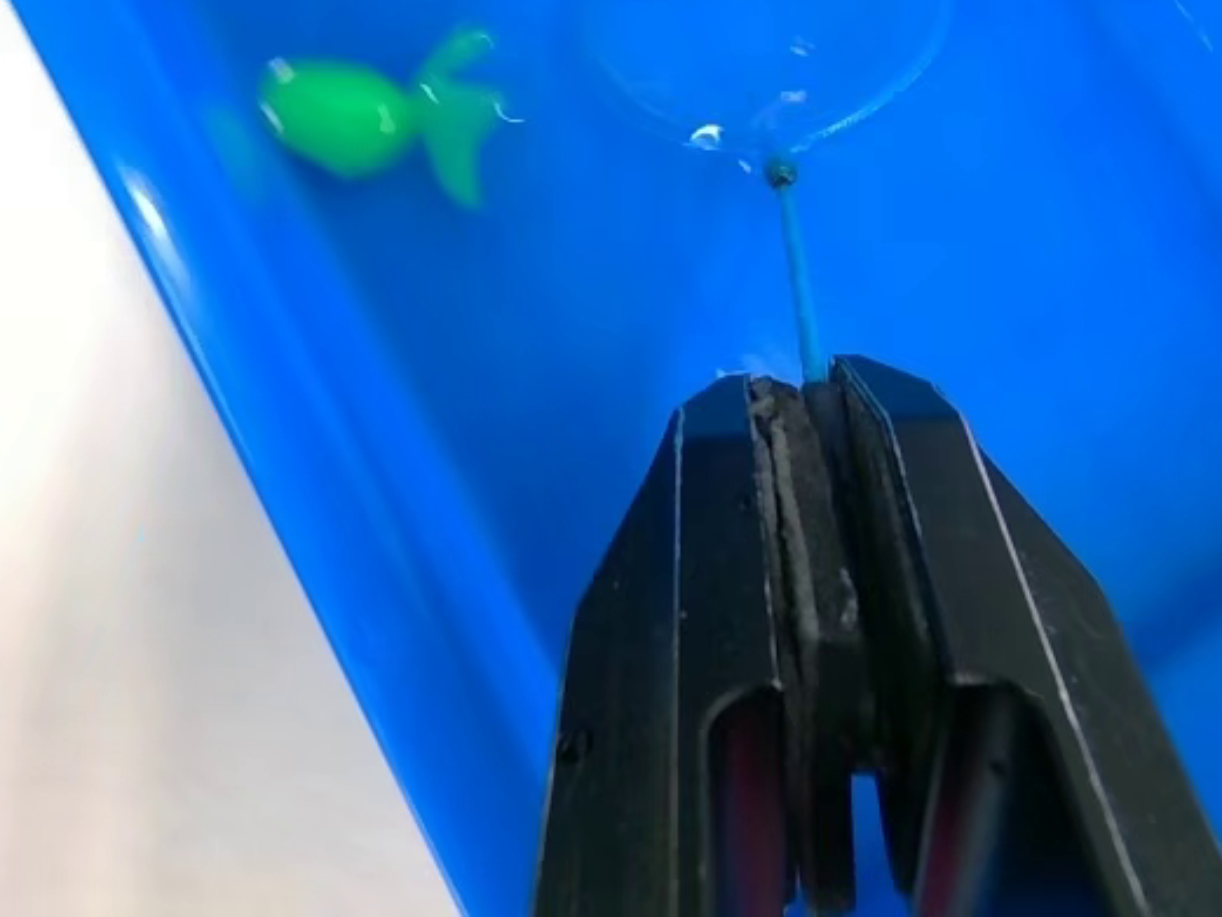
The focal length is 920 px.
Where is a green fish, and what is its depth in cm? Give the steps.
Position in the image: (345, 118)
Endpoints: (287, 146), (505, 113)
Size in pixels = sqrt((505 - 287)^2 + (146 - 113)^2) = 220 px
True size ≈ 3.4 cm
Distance = focal length * true size / size in pixels = 920 * 3.4 / 220 = 14.2 cm
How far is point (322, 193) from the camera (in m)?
0.140
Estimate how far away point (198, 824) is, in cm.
12.9
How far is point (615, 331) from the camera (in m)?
0.147
